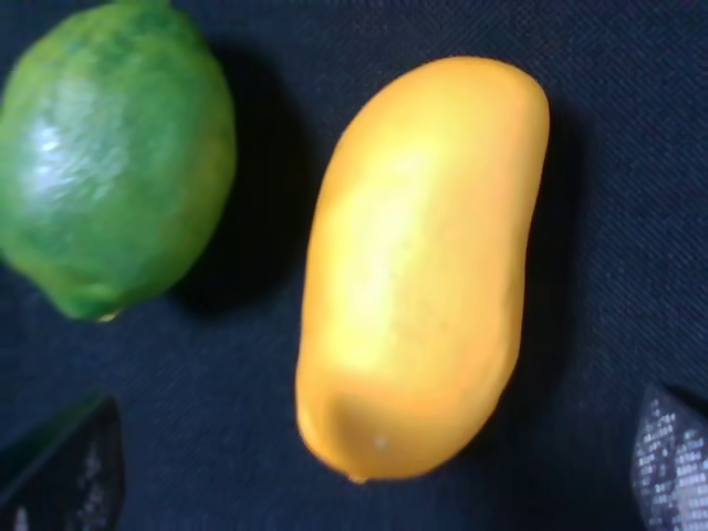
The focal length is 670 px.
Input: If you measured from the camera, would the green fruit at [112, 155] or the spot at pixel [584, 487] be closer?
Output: the green fruit at [112, 155]
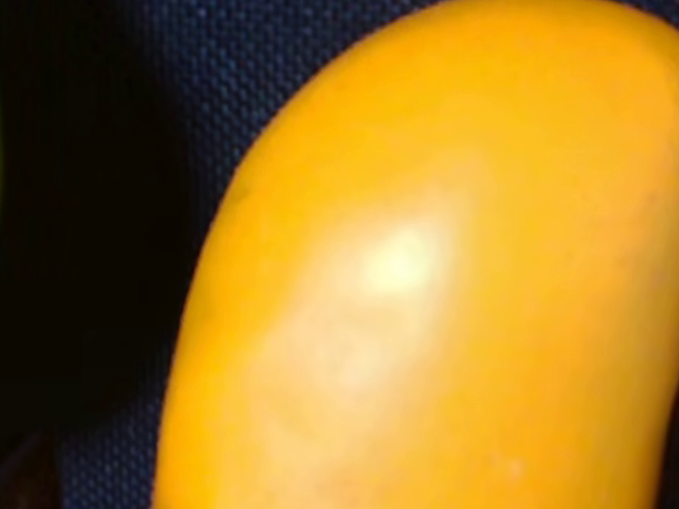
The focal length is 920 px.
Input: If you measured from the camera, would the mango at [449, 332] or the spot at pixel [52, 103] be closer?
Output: the mango at [449, 332]
